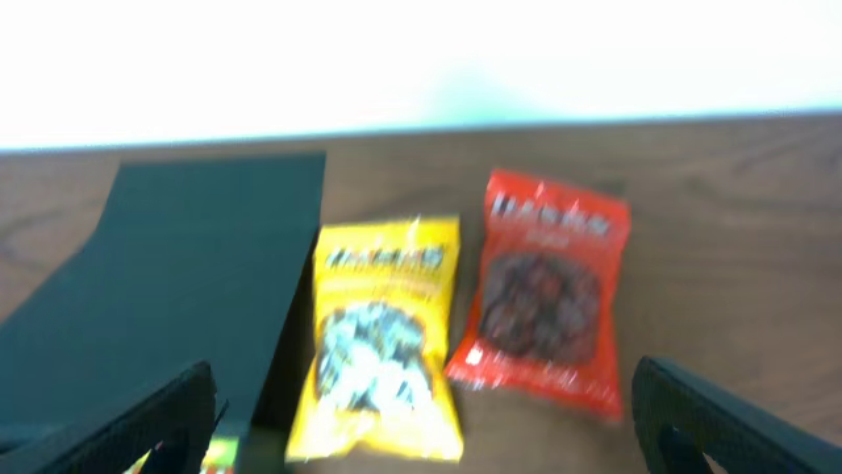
> Give the fingertip-relative position of the yellow bag @ (375, 402), gripper frame. Use inches. Use a full sentence.
The end effector reaches the yellow bag @ (375, 402) with its fingertips after moving 1.1 inches left, 5.4 inches down and 5.1 inches forward.
> I need to know whether the red Haribo bag @ (540, 348) is less than 4 inches from the hand's fingertips.
no
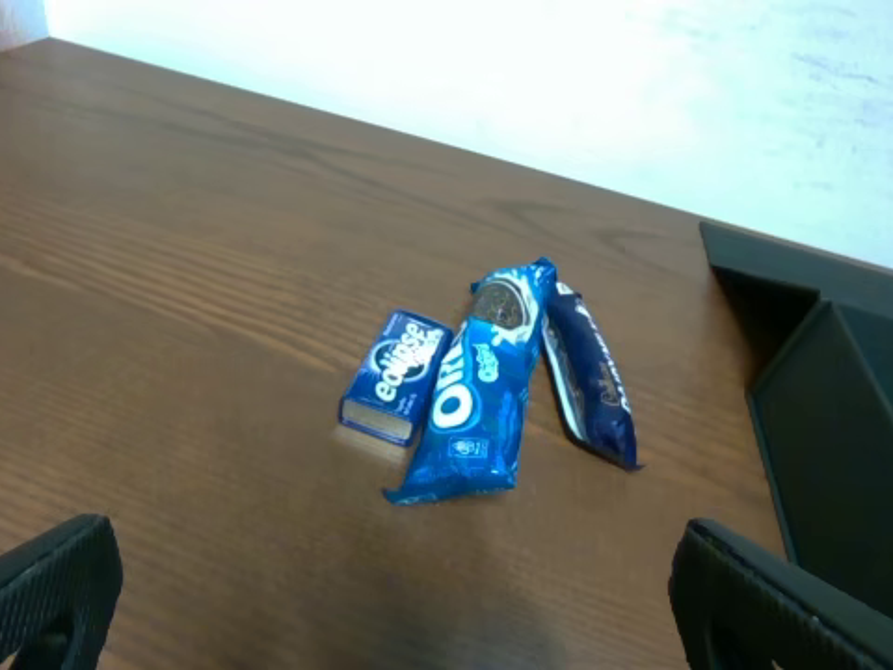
> I need to know whether the dark blue chocolate bar @ (384, 401) is less than 3.7 inches from the hand's fingertips.
no
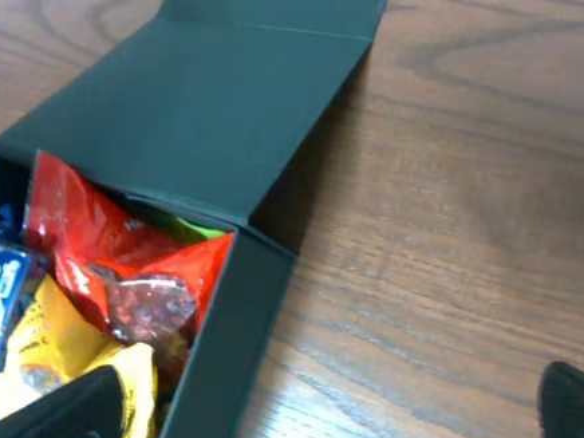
> I need to know whether the red Haribo bag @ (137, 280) is less than 10 inches from the hand's fingertips.
yes
